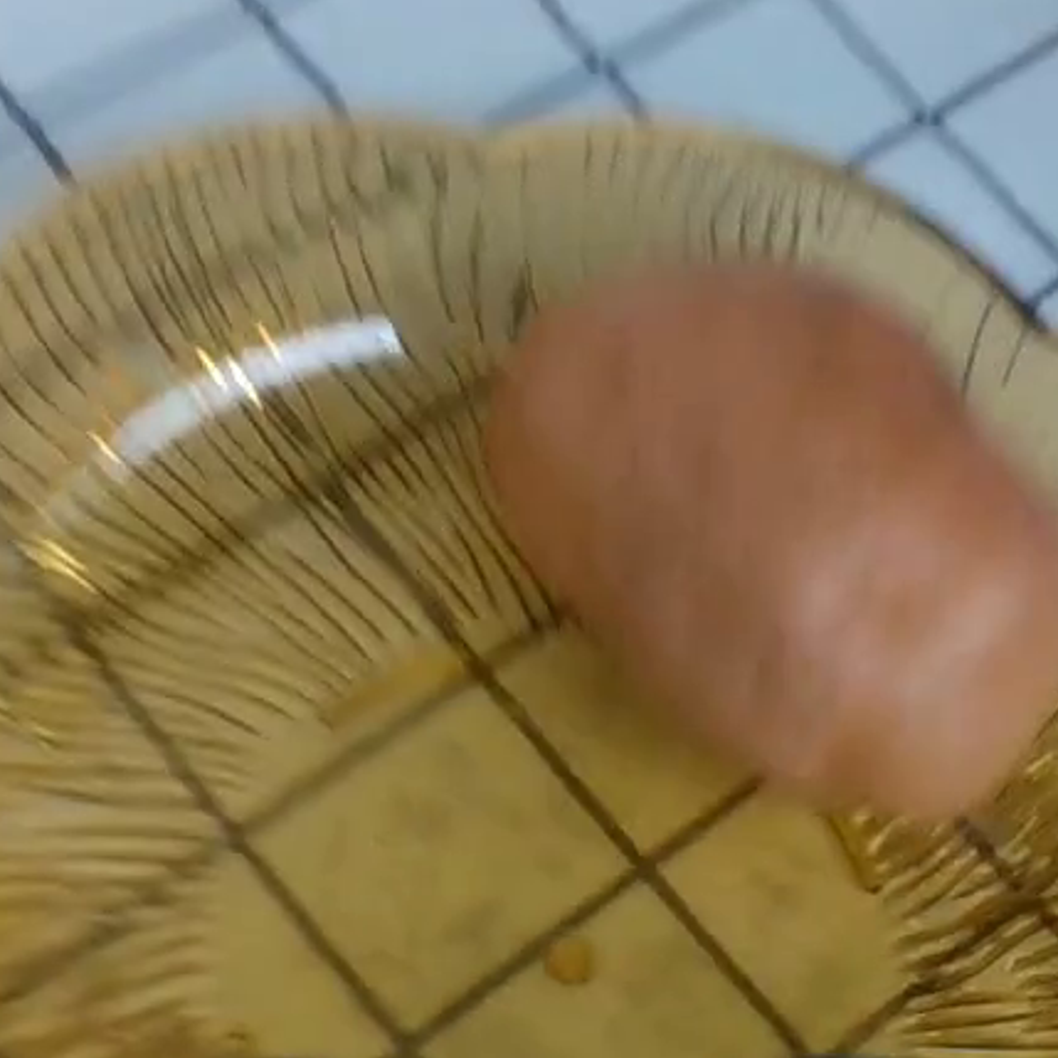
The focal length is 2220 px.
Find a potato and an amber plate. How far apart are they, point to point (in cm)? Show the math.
Potato: at (778, 524), depth ~ 30.1 cm
Amber plate: at (176, 790), depth ~ 32.9 cm
Difference across the image ~ 9.4 cm
Depth difference = 32.9 - 30.1 = 2.8 cm
Straight-line distance = sqrt(difference across the image**2 + depth difference**2) = sqrt(9.4**2 + 2.8**2) = 9.8 cm
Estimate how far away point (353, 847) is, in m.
0.333
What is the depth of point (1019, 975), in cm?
34.8
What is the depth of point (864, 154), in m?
0.412
